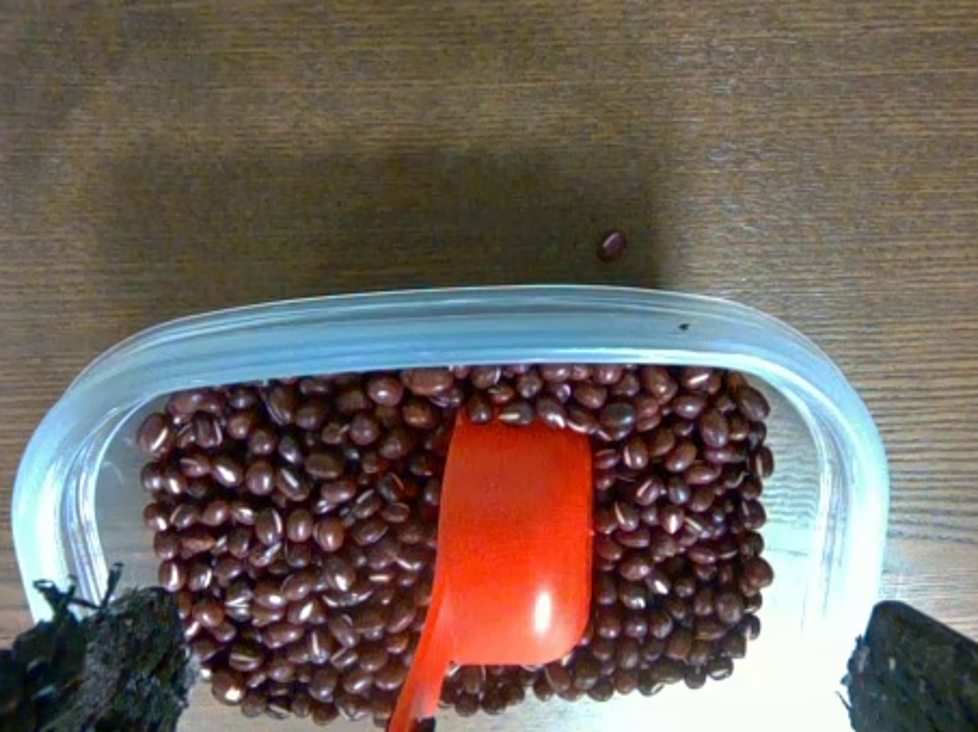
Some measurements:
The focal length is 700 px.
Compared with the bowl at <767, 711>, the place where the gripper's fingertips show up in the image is higher.
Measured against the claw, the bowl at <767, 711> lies right.
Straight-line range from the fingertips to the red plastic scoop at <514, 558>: 42mm.
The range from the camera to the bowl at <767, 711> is 243mm.
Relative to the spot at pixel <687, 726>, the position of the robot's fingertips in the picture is higher.
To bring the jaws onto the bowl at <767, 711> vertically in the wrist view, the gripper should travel 137mm down.
